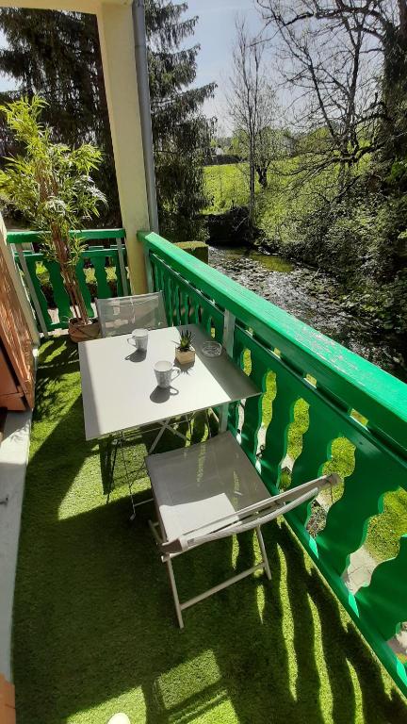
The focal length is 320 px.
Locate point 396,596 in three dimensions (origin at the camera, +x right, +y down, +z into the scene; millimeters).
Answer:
(681, 828, 1140)

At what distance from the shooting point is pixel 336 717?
129 centimetres

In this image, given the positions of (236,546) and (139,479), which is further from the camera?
(139,479)

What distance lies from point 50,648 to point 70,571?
32 cm

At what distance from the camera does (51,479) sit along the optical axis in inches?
87.2

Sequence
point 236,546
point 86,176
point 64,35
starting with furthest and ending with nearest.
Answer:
point 64,35, point 86,176, point 236,546

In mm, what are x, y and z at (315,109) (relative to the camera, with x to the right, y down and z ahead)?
(2869, -6476, 8281)

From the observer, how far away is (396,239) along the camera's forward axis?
7152 millimetres

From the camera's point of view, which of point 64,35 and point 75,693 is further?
point 64,35

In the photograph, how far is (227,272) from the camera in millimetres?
11234

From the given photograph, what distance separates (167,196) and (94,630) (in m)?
10.8

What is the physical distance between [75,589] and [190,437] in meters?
1.16

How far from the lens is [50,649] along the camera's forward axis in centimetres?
147

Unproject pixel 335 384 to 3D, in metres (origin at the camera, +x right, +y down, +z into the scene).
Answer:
(0.44, 0.07, 1.07)

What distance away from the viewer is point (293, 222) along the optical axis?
9.99 meters

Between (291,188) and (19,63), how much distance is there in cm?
745

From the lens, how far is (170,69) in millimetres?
8953

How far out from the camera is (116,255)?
3799 mm

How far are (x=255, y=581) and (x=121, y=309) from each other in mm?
2185

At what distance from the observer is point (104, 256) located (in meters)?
3.71

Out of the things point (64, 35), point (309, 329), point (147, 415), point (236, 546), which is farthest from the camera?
point (64, 35)

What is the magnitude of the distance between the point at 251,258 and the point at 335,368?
12.7 m

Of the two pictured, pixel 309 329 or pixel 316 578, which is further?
pixel 316 578
